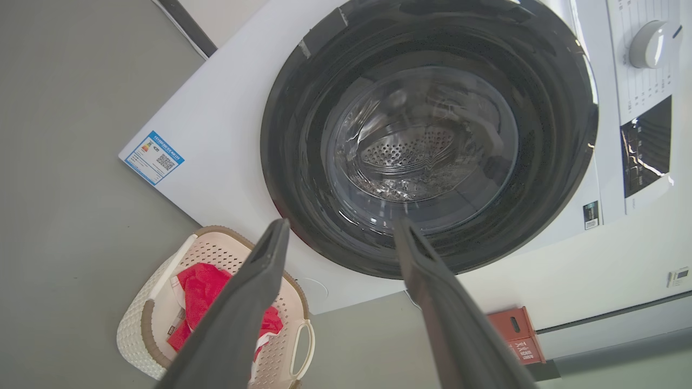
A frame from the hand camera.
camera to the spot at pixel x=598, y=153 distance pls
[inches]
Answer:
16.8 inches
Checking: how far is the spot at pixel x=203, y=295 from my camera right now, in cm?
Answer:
53.0 centimeters
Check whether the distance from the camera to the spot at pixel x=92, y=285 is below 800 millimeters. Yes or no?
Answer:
Yes
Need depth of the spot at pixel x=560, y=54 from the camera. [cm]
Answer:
33.8 centimeters
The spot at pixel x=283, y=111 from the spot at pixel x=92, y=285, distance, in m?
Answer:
0.424 meters
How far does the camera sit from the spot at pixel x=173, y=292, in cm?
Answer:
51.2 centimeters
